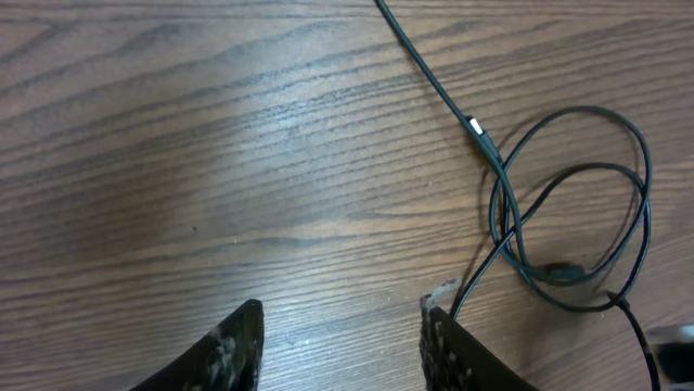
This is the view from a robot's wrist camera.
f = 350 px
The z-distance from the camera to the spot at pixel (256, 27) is 196 millimetres.
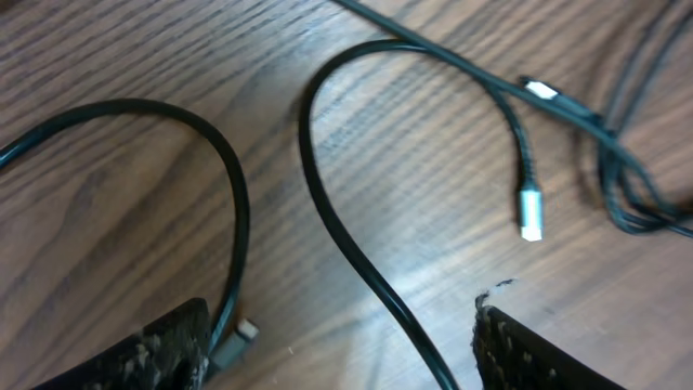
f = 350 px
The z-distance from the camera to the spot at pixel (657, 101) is 186 millimetres.
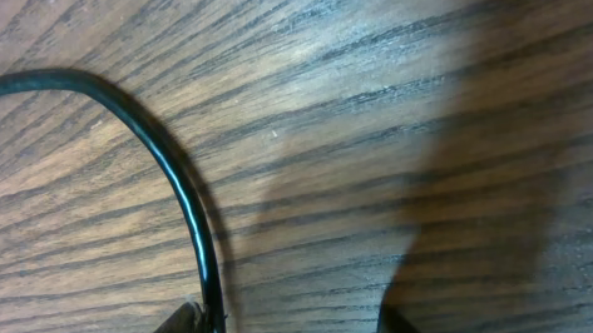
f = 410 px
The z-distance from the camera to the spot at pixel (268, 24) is 81 millimetres.
